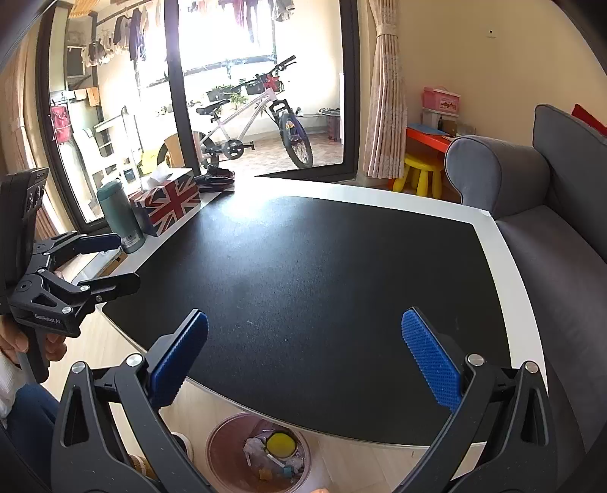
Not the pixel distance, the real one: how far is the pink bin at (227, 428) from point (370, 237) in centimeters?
49.6
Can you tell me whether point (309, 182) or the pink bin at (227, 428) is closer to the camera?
pink bin at (227, 428)
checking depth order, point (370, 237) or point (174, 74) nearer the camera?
point (370, 237)
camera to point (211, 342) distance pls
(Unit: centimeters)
26.2
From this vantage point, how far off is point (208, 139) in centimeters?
147.1
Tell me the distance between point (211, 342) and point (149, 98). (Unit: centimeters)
289.3
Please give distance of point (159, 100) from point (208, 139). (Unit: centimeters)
151.9
